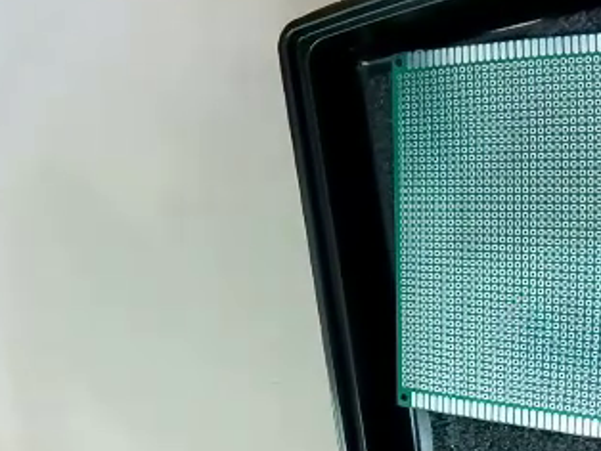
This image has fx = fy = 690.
Prompt: In the actual world, the PCB located at column 517, row 237 is how far from the shallow black tray located at column 322, row 257, in inches? Digits only.
Response: 2.5

Prompt: At what distance from the camera does the PCB located at column 517, row 237 appear, in inches? Digits only.
Response: 8.0

Prompt: Going by depth from the camera, is the spot at pixel column 198, row 48 the nearer one relative to the shallow black tray located at column 322, row 257? (yes/no)
Response: no

Prompt: Let me know the depth of the spot at pixel column 165, row 125. I need it in inches. Digits only.
Response: 12.1

Prompt: which is nearer, the spot at pixel column 565, row 257 or the spot at pixel column 157, row 75
Response: spot at pixel column 565, row 257

Prompt: Say the depth of the spot at pixel column 466, row 62. I need it in inches. Digits only.
Response: 8.3

Prompt: Compared with the spot at pixel column 146, row 285, is the spot at pixel column 464, row 165 closer to the camera? (yes/no)
Response: yes

